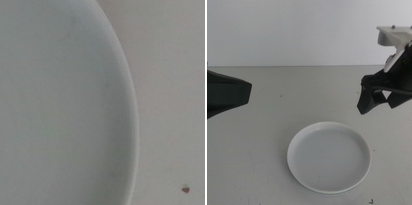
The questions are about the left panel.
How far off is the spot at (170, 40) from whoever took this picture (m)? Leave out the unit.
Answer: 0.273
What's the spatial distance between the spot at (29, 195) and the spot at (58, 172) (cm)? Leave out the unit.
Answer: 1.8
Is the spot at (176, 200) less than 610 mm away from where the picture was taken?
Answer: Yes
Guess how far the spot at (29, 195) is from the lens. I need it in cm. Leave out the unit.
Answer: 27.5
